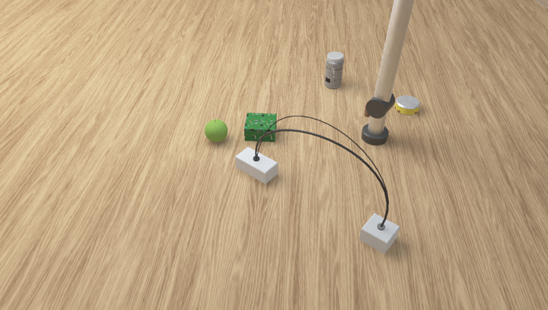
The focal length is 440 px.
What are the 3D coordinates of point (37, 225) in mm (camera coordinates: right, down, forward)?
(-644, 191, 1194)

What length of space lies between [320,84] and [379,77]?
443 millimetres

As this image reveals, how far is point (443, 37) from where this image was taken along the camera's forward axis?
205.1cm

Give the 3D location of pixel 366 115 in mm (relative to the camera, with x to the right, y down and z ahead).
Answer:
(331, -142, 1566)

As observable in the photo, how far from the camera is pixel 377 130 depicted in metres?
1.43

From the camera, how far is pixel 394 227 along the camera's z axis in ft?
3.69

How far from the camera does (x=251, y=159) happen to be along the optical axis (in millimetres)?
1327

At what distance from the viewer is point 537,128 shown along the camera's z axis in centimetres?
152.0

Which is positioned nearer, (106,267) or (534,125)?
(106,267)

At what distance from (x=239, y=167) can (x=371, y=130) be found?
44.9 cm

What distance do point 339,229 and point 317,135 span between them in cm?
28.2

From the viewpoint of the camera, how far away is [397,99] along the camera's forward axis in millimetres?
1592

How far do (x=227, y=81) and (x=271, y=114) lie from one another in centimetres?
35.5

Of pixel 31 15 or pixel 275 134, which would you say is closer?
pixel 275 134

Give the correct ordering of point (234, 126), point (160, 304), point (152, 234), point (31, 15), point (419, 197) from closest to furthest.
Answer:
point (160, 304) → point (152, 234) → point (419, 197) → point (234, 126) → point (31, 15)

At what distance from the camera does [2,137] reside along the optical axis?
1.48m

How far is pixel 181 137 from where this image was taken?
148.1cm
